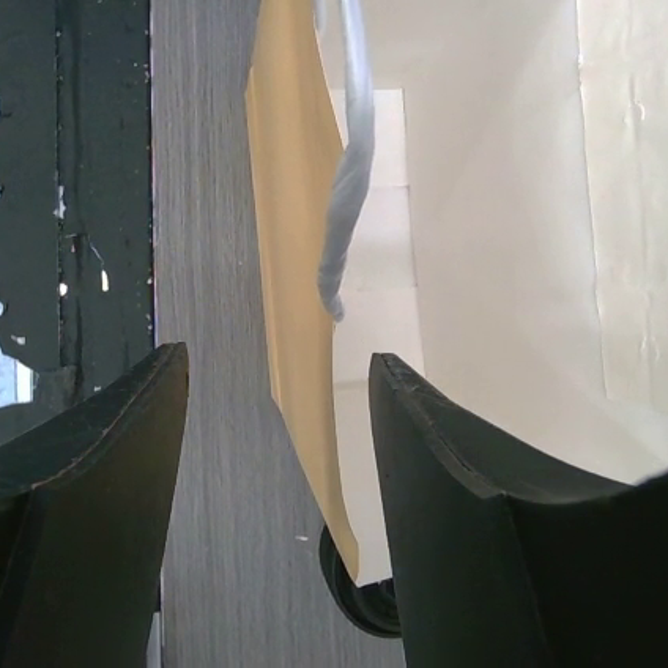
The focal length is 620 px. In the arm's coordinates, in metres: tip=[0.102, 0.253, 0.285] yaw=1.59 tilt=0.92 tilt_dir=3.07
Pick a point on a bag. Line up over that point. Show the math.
Bag: pixel (542, 257)
Where the gripper would land: (234, 330)
Offset right in the image ~ 0.123 m
Offset up in the image ~ 0.036 m
Image right, in the arm's axes = (cos(yaw), sin(yaw)) = (cos(1.59), sin(1.59)) = (-0.019, 1.000)
Image up, in the arm's axes = (-sin(yaw), cos(yaw)) = (-1.000, -0.019)
Move = offset right * image right + offset up * image up = 0.123 * (-0.019, 1.000) + 0.036 * (-1.000, -0.019) = (-0.038, 0.122) m
Target = tip + move = (0.102, 0.253) + (-0.038, 0.122) = (0.064, 0.375) m
Length of the move = sqrt((-0.038)**2 + 0.122**2) = 0.128 m
Lined up before the move (within 0.02 m)? 0.128 >= 0.02, so no
